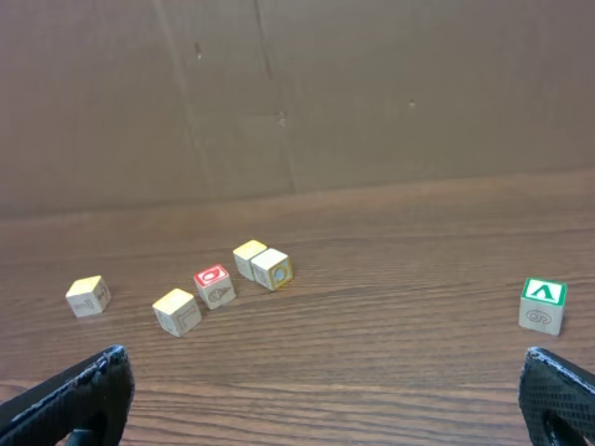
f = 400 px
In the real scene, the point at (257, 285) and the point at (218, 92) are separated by 0.319 m, point to point.
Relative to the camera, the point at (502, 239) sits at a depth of 0.425 m.
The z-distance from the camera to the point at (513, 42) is 0.489 m.
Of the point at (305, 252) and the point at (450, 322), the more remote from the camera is the point at (305, 252).
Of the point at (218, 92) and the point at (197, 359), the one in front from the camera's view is the point at (197, 359).
